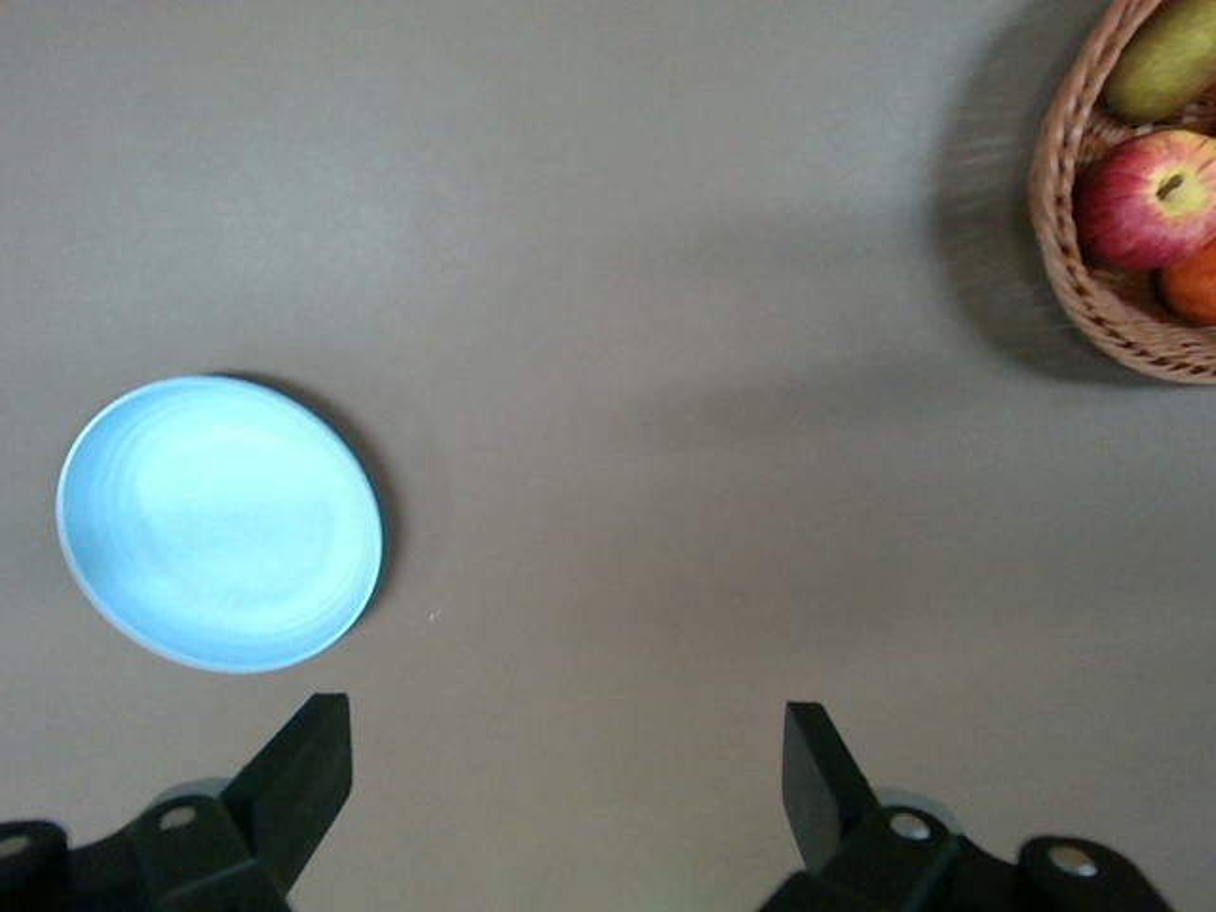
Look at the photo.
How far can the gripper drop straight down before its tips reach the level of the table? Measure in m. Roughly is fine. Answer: The drop is 0.33 m.
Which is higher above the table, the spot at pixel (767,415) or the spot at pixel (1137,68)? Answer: It's the spot at pixel (1137,68).
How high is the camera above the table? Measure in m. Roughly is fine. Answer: It's 0.46 m up.
